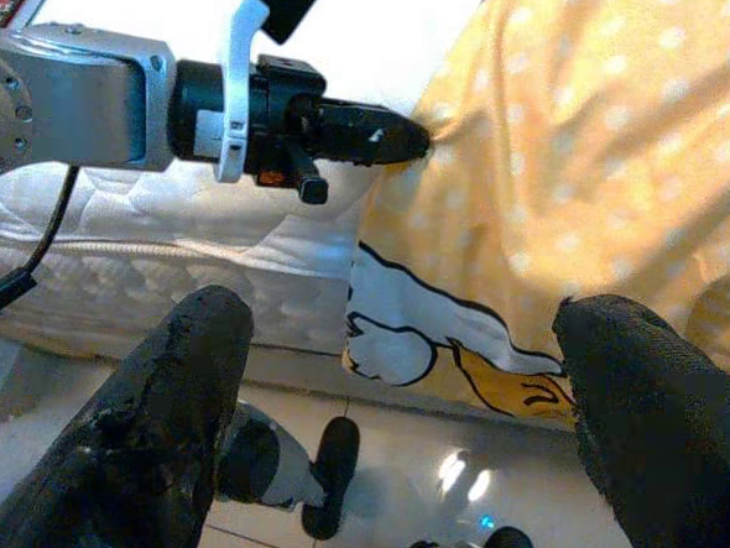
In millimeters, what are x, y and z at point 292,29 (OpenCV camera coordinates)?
(-33, -111, 225)

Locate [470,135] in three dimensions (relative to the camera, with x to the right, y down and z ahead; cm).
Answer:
(5.7, -7.5, 27.1)

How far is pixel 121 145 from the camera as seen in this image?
22.0 cm

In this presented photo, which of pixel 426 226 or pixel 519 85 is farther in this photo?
pixel 426 226

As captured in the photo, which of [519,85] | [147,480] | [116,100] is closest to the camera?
[147,480]

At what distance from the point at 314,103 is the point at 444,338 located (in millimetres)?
223

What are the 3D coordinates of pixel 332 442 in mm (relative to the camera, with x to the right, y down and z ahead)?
(-52, 261, 776)

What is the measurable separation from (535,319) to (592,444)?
23.6 cm

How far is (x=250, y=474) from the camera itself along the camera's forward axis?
0.49m

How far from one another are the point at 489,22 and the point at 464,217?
0.352 ft

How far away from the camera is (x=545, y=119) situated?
24.7 centimetres

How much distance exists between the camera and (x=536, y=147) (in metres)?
0.25

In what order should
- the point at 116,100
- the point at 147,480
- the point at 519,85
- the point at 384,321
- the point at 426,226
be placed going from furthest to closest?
the point at 384,321 > the point at 426,226 > the point at 519,85 > the point at 116,100 > the point at 147,480

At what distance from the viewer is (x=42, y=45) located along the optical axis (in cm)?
19.0

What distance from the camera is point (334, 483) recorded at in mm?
755

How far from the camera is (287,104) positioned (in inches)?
9.44

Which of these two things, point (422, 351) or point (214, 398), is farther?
point (422, 351)

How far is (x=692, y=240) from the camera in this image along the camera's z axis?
245 millimetres

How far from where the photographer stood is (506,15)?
0.27m

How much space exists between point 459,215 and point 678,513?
0.24m

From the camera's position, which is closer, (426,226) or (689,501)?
(689,501)

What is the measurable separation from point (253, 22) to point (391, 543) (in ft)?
2.36

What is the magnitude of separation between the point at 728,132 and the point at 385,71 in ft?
0.59
